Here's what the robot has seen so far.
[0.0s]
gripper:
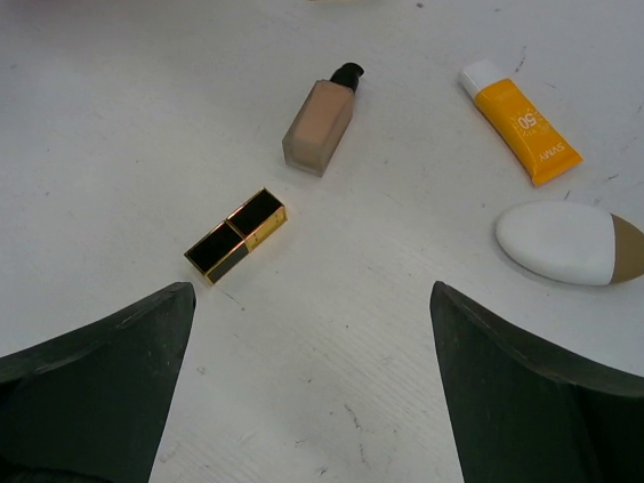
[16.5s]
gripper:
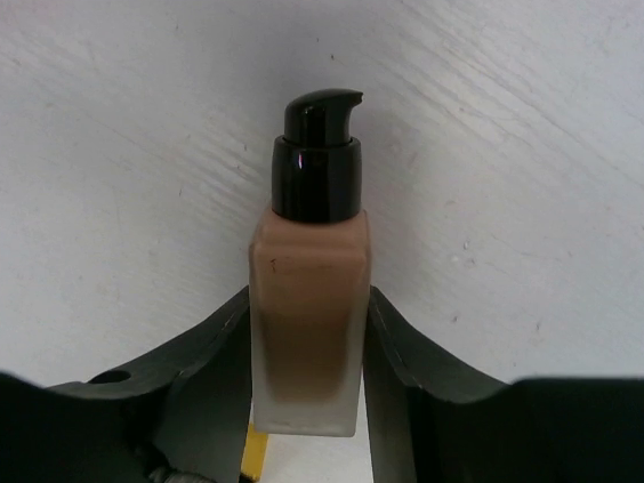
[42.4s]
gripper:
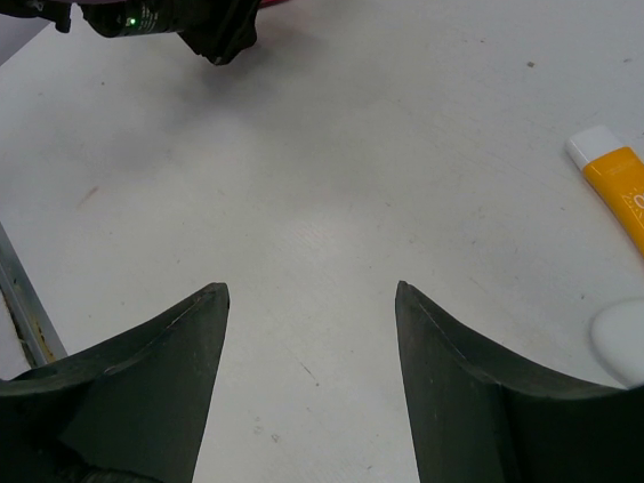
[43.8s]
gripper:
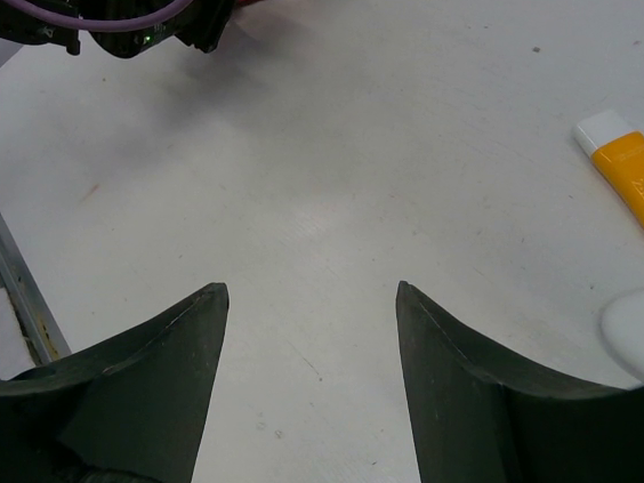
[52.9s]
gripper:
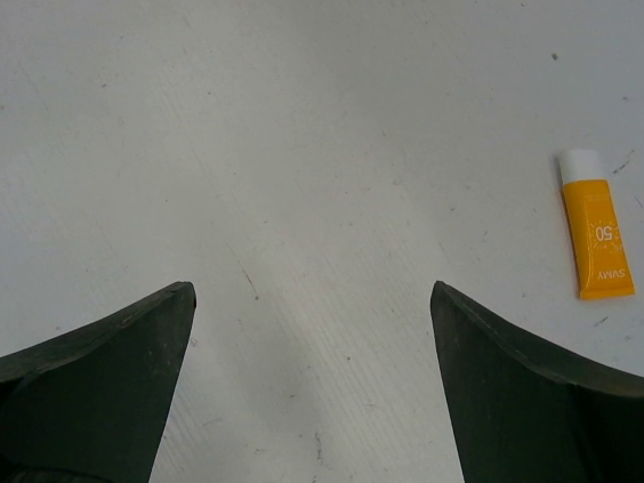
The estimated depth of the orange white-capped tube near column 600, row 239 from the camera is 32.8 centimetres.
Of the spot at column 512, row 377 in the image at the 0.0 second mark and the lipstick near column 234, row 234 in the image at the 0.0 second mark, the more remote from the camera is the lipstick near column 234, row 234 in the image at the 0.0 second mark.
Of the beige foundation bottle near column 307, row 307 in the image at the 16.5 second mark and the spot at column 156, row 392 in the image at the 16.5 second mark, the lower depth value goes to the spot at column 156, row 392 in the image at the 16.5 second mark.
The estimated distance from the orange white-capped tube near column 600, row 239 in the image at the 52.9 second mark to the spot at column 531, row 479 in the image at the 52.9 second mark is 30.7 centimetres.
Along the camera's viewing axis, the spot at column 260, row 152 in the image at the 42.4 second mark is 45.2 centimetres out.
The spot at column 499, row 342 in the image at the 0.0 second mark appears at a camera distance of 9.4 centimetres.
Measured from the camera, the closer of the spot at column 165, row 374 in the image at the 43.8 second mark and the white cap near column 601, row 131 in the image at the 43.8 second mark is the spot at column 165, row 374 in the image at the 43.8 second mark.
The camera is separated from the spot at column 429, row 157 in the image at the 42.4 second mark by 38.4 centimetres.
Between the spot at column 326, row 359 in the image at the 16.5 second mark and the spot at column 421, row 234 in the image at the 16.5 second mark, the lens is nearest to the spot at column 326, row 359 in the image at the 16.5 second mark.
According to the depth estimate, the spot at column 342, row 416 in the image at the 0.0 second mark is 28.1 centimetres from the camera.
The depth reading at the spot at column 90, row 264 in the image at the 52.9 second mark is 28.4 centimetres.
